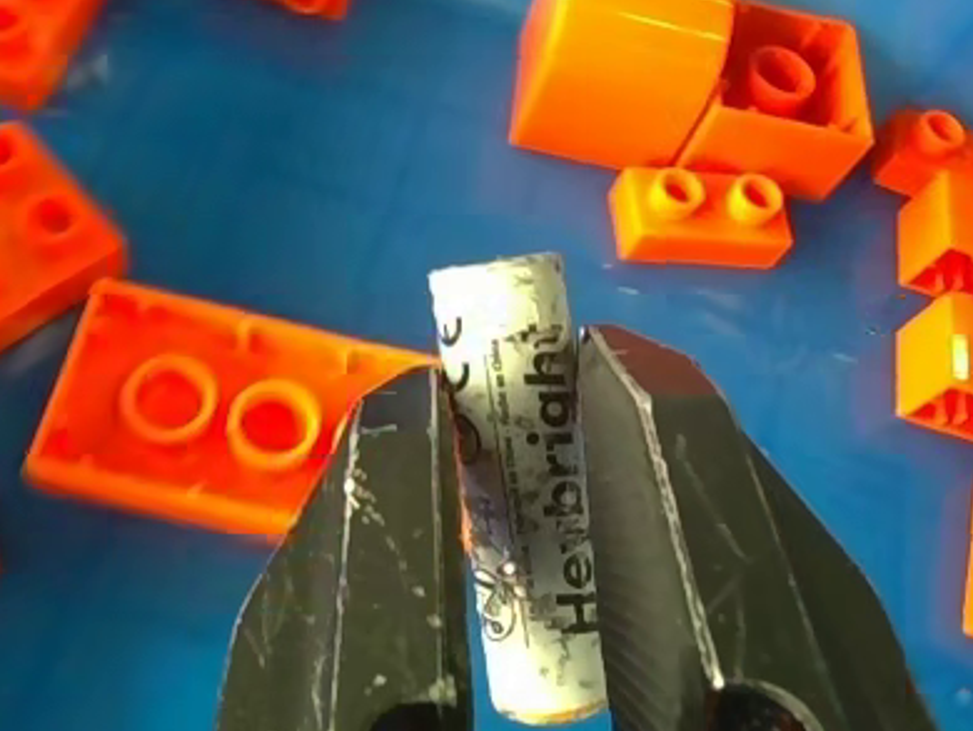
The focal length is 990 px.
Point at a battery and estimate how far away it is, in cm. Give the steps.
Location: (525, 487)
Edges: (494, 259), (563, 721)
Size in pixels = sqrt((563 - 494)^2 + (721 - 259)^2) = 467 px
Real size: about 4.8 cm
Distance from the camera = focal length * real size / size in pixels = 990 * 4.8 / 467 = 10.2 cm
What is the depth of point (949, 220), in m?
0.177
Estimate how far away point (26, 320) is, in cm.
14.6
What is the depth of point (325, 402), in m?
0.144
